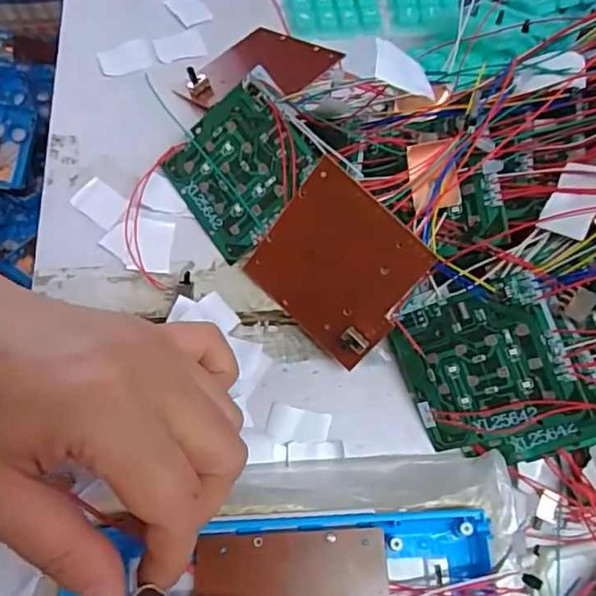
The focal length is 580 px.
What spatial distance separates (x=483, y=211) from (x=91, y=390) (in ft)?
0.595

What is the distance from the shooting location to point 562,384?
0.245 m

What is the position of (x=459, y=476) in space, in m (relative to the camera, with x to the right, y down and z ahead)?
(0.069, 0.076, 0.246)

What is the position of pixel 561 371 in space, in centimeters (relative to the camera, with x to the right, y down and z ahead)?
(11.2, 3.1, 24.5)

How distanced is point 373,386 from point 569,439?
9.2cm

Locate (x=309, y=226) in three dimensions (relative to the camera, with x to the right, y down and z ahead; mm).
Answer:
(5, -33, 269)

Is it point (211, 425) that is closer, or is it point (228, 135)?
point (211, 425)

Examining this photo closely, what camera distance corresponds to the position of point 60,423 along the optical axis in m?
0.168

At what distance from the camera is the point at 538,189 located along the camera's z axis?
246 mm

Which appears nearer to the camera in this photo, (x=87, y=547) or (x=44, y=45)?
(x=87, y=547)

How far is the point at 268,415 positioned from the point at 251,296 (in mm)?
59

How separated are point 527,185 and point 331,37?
172mm

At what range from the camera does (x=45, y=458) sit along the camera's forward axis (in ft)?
0.576

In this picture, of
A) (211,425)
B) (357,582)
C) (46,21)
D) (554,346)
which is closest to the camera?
(211,425)

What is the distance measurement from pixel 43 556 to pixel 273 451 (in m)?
0.115

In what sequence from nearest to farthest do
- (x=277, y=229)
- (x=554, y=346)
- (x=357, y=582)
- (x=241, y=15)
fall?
(x=357, y=582), (x=554, y=346), (x=277, y=229), (x=241, y=15)

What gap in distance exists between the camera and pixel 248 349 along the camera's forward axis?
0.293m

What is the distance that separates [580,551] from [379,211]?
0.577 feet

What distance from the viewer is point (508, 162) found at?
0.257 m

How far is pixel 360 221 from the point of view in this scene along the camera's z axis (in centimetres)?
25.7

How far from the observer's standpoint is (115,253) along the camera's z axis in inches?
11.71

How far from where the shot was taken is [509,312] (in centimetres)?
25.4
